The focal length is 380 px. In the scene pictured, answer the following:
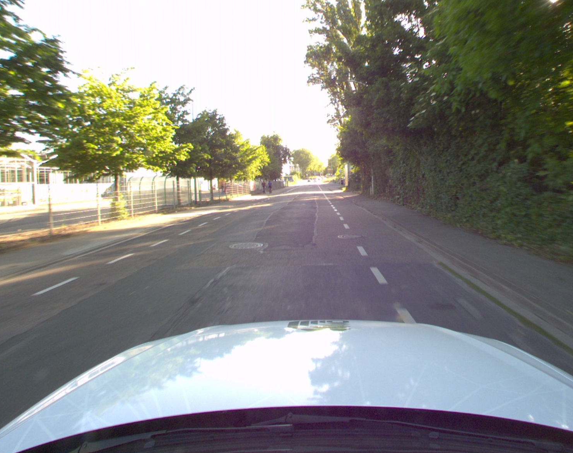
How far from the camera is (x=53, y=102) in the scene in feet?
33.6

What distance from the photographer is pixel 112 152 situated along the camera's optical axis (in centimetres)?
1392

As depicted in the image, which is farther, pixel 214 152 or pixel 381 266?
pixel 214 152

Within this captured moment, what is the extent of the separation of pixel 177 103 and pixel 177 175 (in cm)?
455

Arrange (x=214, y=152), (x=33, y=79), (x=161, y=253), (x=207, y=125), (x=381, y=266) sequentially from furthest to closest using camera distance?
(x=214, y=152) > (x=207, y=125) > (x=33, y=79) > (x=161, y=253) > (x=381, y=266)

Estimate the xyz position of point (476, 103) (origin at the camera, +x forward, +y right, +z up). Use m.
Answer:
(8.42, 4.58, 2.89)

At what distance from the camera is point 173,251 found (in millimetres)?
8601

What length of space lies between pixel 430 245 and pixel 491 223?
2014 millimetres

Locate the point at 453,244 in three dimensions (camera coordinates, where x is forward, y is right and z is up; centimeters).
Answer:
(747, 339, -36)

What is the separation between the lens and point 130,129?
1487cm

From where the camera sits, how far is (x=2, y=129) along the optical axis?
937 centimetres

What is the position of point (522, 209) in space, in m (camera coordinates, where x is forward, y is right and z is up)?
(7.35, 4.85, 0.34)

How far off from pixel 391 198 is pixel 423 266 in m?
15.0

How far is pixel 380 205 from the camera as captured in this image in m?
17.8

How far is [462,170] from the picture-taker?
10.4 m

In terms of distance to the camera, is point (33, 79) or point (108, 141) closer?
point (33, 79)

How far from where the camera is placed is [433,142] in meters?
12.0

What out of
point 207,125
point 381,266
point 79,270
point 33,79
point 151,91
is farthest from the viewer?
point 207,125

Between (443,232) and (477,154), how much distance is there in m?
2.21

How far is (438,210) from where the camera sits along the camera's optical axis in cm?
1211

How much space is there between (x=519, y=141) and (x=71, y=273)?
10022 mm

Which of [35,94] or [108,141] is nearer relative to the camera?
[35,94]

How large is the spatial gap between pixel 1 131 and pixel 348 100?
10.0 m
